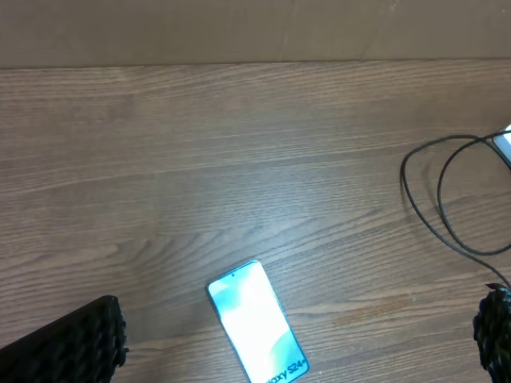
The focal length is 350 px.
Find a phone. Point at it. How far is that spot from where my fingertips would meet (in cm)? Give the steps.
Where the fingertips would meet: at (287, 314), depth: about 9.5 cm
Phone: at (245, 302), depth: about 44.6 cm
Ahead = object depth - fingertip depth = 44.6 - 9.5 = 35.1 cm
Right of the fingertips: about -5.8 cm
Down from the fingertips: about 10.9 cm
Straight-line distance = sqrt(ahead^2 + right^2 + down^2) = sqrt(35.1^2 + (-5.8)^2 + 10.9^2) = 37.2 cm
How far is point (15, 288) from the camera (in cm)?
40.1
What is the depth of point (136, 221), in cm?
44.9
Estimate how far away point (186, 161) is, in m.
0.483
